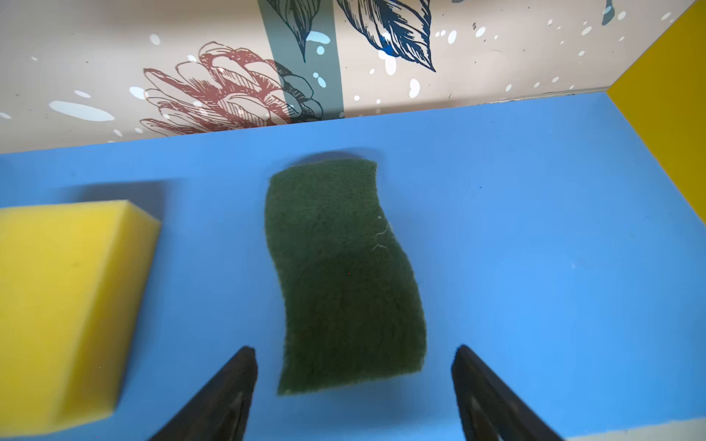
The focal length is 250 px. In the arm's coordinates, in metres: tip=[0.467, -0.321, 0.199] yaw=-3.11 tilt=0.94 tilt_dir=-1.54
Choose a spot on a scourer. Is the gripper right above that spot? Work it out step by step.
Scourer: pixel (356, 326)
Going straight down, the gripper lands at: (349, 357)
Offset right in the image ~ 0.003 m
Offset up in the image ~ 0.012 m
Image right, in the arm's axes = (cos(yaw), sin(yaw)) = (cos(-3.11), sin(-3.11)) = (-1.000, -0.032)
Image up, in the arm's axes = (-sin(yaw), cos(yaw)) = (0.032, -1.000)
Move = offset right * image right + offset up * image up = 0.003 * (-1.000, -0.032) + 0.012 * (0.032, -1.000) = (-0.003, -0.012) m
Target = tip + move = (0.467, -0.321) + (-0.003, -0.012) = (0.464, -0.333) m
Distance to move = sqrt((-0.003)**2 + (-0.012)**2) = 0.012 m
Lined up (within 0.02 m)? 0.012 < 0.02, so yes
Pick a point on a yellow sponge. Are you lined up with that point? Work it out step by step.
Yellow sponge: pixel (77, 251)
Going straight down, the gripper lands at: (349, 357)
Offset right in the image ~ -0.141 m
Offset up in the image ~ 0.047 m
Image right, in the arm's axes = (cos(yaw), sin(yaw)) = (cos(-3.11), sin(-3.11)) = (-1.000, -0.032)
Image up, in the arm's axes = (-sin(yaw), cos(yaw)) = (0.032, -1.000)
Move = offset right * image right + offset up * image up = -0.141 * (-1.000, -0.032) + 0.047 * (0.032, -1.000) = (0.143, -0.042) m
Target = tip + move = (0.467, -0.321) + (0.143, -0.042) = (0.610, -0.363) m
Distance to move = sqrt(0.143**2 + (-0.042)**2) = 0.149 m
Lined up (within 0.02 m)? 0.149 >= 0.02, so no
